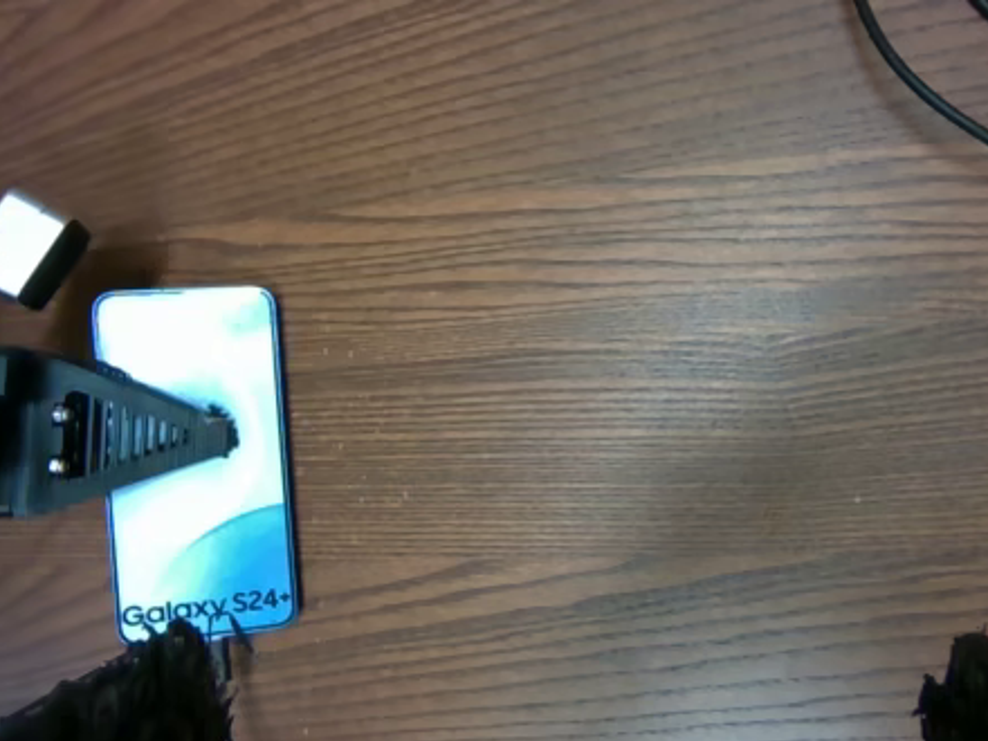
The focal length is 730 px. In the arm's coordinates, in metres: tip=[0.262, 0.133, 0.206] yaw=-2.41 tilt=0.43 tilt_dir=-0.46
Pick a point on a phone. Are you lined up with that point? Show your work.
Phone: pixel (203, 524)
Going straight down, the gripper lands at: (682, 470)
Gap right in the image ≈ -0.222 m
Gap up in the image ≈ -0.030 m
Image right, in the arm's axes = (cos(yaw), sin(yaw)) = (cos(-2.41), sin(-2.41)) = (-0.744, -0.668)
Image up, in the arm's axes = (-sin(yaw), cos(yaw)) = (0.668, -0.744)
Move = gap right × image right + gap up × image up = -0.222 × (-0.744, -0.668) + (-0.030) × (0.668, -0.744) = (0.145, 0.171) m
Target = tip + move = (0.262, 0.133) + (0.145, 0.171) = (0.407, 0.304) m
Length of the move = √(0.145² + 0.171²) = 0.224 m
Lined up (within 0.02 m)? 0.224 ≥ 0.02, so no
